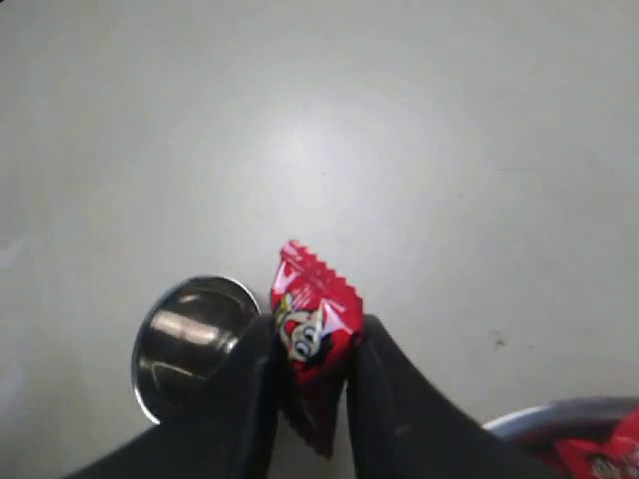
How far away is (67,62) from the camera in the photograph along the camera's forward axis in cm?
50.1

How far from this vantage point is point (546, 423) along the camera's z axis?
0.195m

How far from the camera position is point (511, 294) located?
0.256 m

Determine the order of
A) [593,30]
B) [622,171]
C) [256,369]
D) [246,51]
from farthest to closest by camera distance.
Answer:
1. [246,51]
2. [593,30]
3. [622,171]
4. [256,369]

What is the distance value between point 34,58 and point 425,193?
0.459 m

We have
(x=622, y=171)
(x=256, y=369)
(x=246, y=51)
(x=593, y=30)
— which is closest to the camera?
(x=256, y=369)

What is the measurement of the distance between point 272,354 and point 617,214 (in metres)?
0.230

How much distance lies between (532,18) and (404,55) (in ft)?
0.278

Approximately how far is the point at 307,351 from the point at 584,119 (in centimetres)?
25.7

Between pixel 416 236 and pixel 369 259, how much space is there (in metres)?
0.031

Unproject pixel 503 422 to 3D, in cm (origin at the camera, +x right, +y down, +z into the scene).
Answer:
(7.5, 8.2, 20.0)

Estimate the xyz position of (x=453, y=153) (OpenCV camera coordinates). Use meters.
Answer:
(0.084, -0.040, 0.303)

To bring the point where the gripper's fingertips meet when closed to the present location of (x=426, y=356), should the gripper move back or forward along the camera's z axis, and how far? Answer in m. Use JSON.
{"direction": "forward", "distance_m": 0.136}

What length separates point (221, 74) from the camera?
0.411 meters

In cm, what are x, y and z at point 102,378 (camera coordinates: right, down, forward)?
(-13.9, 10.3, 32.0)

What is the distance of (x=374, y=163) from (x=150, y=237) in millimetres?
171

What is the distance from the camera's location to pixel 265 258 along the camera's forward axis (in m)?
0.317

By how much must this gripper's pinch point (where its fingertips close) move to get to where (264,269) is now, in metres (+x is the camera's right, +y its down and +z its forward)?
(-0.034, 0.001, 0.193)

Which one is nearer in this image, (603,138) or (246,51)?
(603,138)

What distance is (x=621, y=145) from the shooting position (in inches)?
10.63

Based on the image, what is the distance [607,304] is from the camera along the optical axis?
239 millimetres

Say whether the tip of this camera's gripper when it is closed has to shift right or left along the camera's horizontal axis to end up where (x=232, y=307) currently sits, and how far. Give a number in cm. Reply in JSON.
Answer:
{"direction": "left", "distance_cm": 4.1}

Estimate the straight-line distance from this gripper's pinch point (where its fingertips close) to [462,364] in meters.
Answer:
0.154

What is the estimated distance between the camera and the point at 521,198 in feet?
0.908

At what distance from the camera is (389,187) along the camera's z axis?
12.12 inches

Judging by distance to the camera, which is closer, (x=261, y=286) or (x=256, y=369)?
(x=256, y=369)
